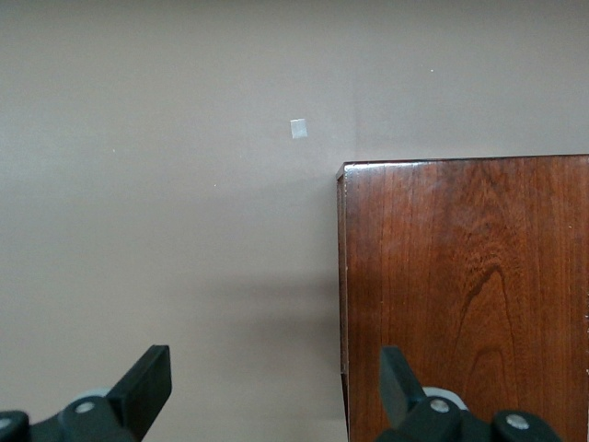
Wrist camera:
Between pixel (392, 291) and pixel (306, 319), the one closer to the camera is pixel (392, 291).
Looking through the camera, pixel (188, 420) is about sixty-two centimetres away.
Looking through the camera, pixel (59, 78) is about fifty-nine centimetres away.
